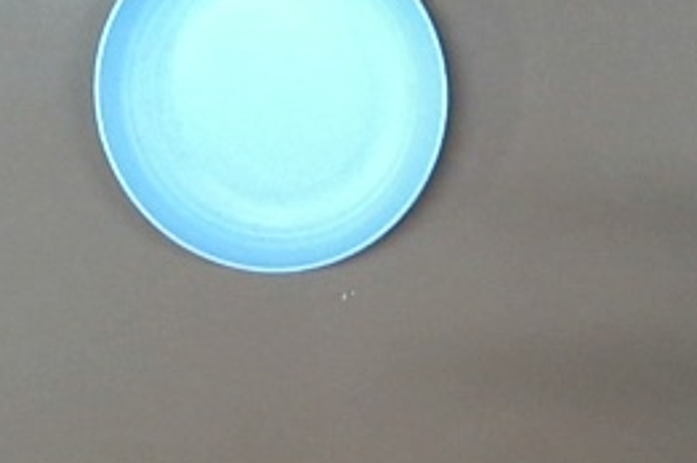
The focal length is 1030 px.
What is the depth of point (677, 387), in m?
0.640
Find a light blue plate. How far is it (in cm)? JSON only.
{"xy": [270, 62], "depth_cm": 59.0}
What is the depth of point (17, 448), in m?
0.657
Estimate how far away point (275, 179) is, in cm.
60.4
